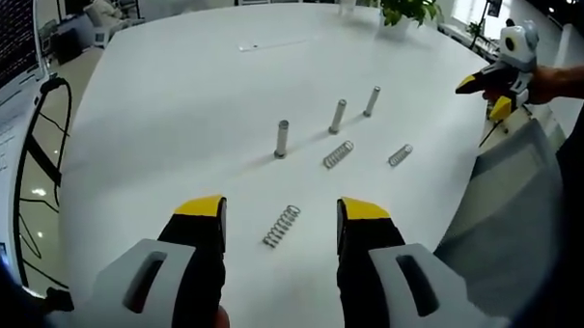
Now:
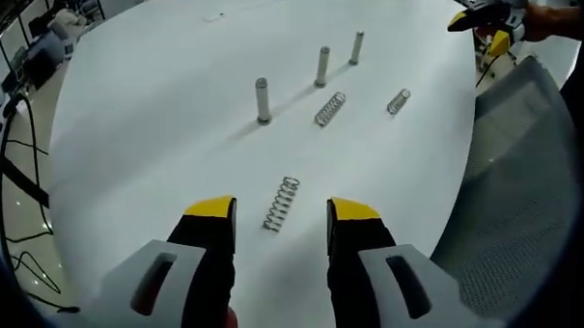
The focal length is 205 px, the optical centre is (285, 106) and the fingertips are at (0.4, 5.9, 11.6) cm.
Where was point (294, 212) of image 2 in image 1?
[292, 233]
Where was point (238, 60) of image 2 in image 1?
[264, 96]
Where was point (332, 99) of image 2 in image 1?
[341, 146]
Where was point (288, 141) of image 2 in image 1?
[296, 176]
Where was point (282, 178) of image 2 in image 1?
[286, 206]
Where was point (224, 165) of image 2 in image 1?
[238, 187]
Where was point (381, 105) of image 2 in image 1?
[384, 157]
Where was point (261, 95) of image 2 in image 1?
[281, 135]
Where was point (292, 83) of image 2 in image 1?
[309, 126]
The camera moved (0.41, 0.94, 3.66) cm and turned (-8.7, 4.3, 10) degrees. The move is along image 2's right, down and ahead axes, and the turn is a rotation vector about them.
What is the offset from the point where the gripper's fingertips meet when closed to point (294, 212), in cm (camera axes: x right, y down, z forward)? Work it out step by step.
Match in image 1: (292, 233)
Lens distortion: too large to triangulate
Depth by eye ≈ 16.3 cm
Right of the camera ≈ 0.8 cm
Down from the camera ≈ 9.3 cm
Offset = (right, down, depth) − fingertips = (0.8, 9.3, 16.3) − (0.4, 5.9, 11.6) = (0.4, 3.4, 4.7) cm
Is that point where the fingertips would close? no
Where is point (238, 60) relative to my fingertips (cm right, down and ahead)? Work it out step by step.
Match in image 1: (264, 96)
Lens distortion: small
Without the rotation = (264, 96) rotated by (8.7, -4.3, -10) degrees = (244, 69)
Shift in y = 69 − 60 = 9 px, too small to triangulate
Depth by eye ≈ 31.9 cm
Right of the camera ≈ -7.5 cm
Down from the camera ≈ -7.5 cm
Offset = (right, down, depth) − fingertips = (-7.5, -7.5, 31.9) − (0.4, 5.9, 11.6) = (-7.9, -13.4, 20.3) cm
Is that point where the fingertips would close? no
